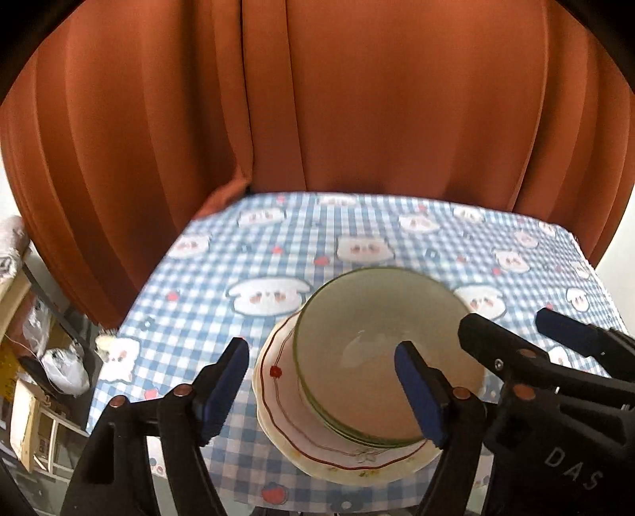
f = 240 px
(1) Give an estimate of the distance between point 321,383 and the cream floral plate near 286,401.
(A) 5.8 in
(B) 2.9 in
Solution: B
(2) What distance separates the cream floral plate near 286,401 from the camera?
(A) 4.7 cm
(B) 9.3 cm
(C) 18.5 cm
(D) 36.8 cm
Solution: C
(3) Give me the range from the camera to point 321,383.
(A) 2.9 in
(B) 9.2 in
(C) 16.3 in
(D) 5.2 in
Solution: D
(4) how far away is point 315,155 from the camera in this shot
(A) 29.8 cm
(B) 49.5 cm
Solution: B
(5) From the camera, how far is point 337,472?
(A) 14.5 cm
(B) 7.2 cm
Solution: A
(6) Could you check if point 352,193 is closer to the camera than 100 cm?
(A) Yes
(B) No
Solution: A
